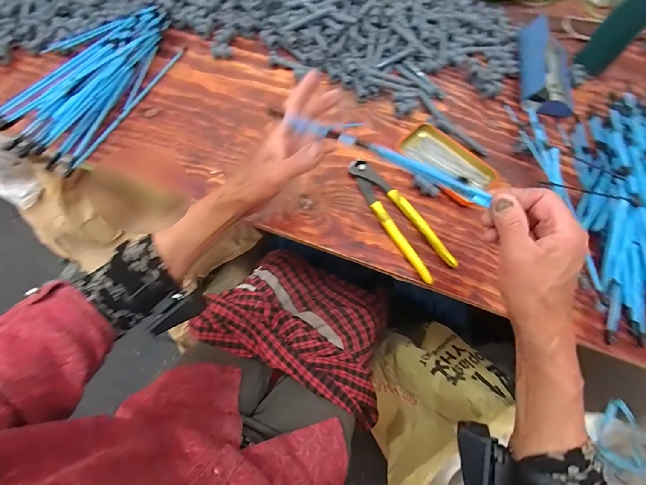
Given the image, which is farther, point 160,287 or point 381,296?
point 381,296

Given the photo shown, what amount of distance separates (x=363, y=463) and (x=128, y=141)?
113.3 centimetres

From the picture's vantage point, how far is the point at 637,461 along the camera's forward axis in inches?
18.77

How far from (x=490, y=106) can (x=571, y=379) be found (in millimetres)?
467

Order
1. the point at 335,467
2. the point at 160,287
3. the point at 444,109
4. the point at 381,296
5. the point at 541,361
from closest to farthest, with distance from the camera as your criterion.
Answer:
the point at 541,361, the point at 160,287, the point at 335,467, the point at 444,109, the point at 381,296

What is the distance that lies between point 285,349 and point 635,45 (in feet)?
2.953

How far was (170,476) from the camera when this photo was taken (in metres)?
0.281

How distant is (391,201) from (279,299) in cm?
29.9

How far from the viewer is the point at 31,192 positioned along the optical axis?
883 millimetres

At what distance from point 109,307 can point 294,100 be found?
11.91 inches

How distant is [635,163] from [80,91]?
804 mm

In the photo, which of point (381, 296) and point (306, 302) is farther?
point (381, 296)

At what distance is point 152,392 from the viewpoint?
50.8 centimetres

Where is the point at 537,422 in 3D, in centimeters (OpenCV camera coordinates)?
(17.9, 15.0, 26.0)

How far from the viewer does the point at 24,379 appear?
0.236 m

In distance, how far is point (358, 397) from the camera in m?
0.551

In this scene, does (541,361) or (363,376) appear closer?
(541,361)

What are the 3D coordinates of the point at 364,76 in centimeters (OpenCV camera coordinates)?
(7.0, -28.1, 52.7)

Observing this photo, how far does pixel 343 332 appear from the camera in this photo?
600 mm

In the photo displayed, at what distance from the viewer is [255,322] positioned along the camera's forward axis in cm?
56.1

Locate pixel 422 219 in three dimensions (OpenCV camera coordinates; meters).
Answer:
(0.140, -0.032, 0.438)

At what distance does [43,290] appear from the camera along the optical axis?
314 mm

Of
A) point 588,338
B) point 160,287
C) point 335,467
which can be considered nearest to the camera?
point 160,287
